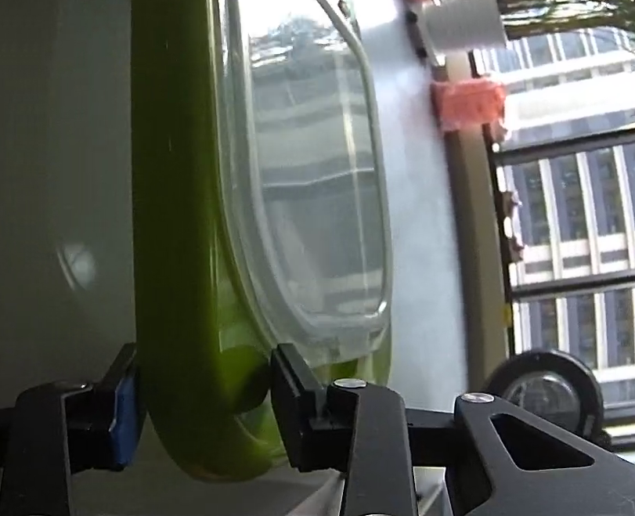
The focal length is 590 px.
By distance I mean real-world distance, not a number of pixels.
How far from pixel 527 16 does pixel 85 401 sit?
9.046 feet

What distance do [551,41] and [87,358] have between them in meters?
2.869

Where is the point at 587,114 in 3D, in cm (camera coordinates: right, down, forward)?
(133.0, -65.3, 255.3)

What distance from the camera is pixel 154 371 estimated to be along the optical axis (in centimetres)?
11.4

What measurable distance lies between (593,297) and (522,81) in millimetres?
1090

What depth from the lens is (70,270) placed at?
0.153m

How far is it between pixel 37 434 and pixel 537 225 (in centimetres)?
293.5

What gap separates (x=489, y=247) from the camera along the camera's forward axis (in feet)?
8.893

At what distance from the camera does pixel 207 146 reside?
0.387ft

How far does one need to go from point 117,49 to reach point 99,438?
0.443ft

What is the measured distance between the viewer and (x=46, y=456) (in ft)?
0.248

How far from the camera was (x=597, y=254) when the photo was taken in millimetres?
2626

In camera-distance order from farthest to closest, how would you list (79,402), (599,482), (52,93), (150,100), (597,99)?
(597,99) → (52,93) → (150,100) → (79,402) → (599,482)

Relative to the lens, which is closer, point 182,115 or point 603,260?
point 182,115

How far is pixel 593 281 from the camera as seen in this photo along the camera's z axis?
262.9 cm

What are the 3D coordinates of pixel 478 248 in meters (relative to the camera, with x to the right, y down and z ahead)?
(0.772, -0.037, 2.732)

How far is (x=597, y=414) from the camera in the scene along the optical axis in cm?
180.8

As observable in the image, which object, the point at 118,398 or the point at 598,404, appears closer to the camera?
the point at 118,398

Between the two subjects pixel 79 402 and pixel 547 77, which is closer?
pixel 79 402

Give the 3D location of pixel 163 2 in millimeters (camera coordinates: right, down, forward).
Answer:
(-34, -58, 121)

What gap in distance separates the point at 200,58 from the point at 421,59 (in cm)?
268.8

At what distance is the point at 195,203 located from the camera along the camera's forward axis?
11.6 cm

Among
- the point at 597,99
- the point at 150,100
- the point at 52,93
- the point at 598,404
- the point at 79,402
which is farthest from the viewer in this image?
the point at 597,99
